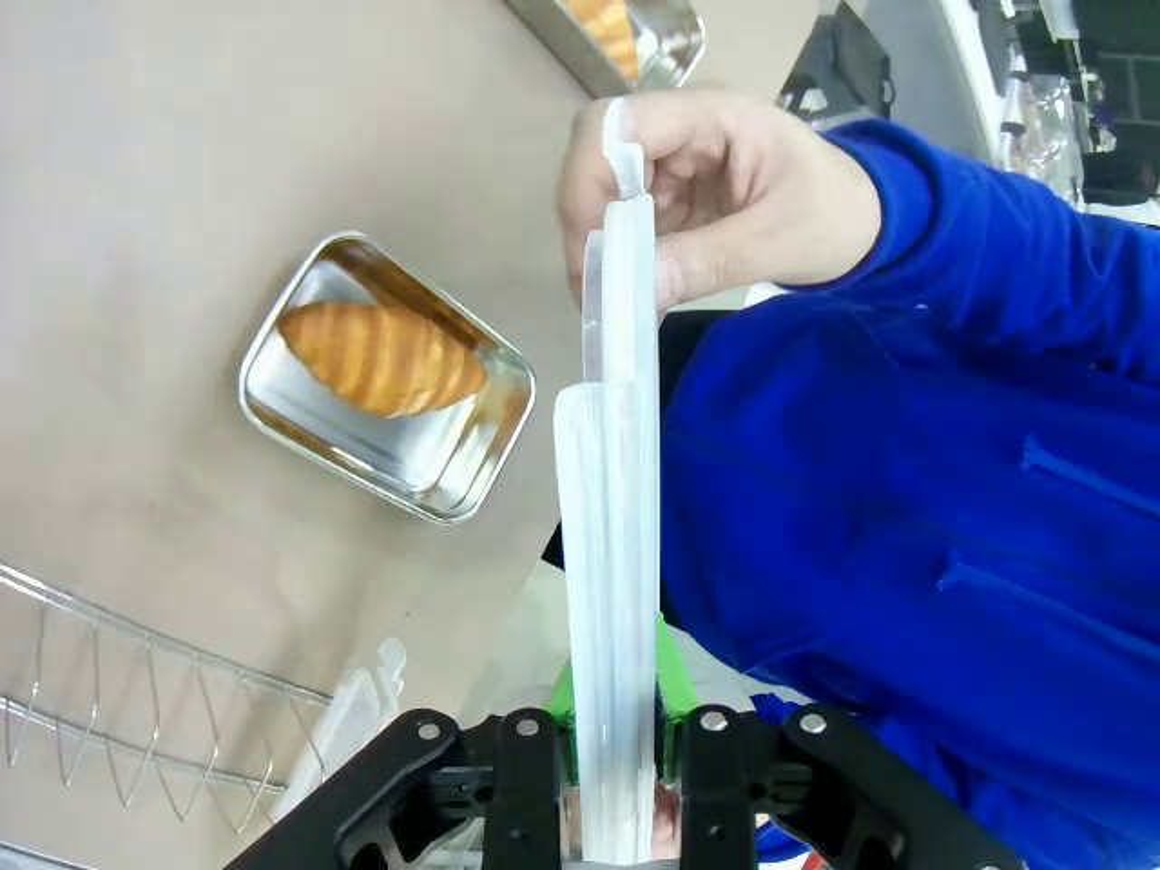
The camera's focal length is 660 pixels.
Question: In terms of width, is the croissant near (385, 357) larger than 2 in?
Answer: yes

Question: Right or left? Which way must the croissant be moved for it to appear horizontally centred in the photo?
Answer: right

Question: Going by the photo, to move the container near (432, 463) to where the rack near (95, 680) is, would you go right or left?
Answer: left

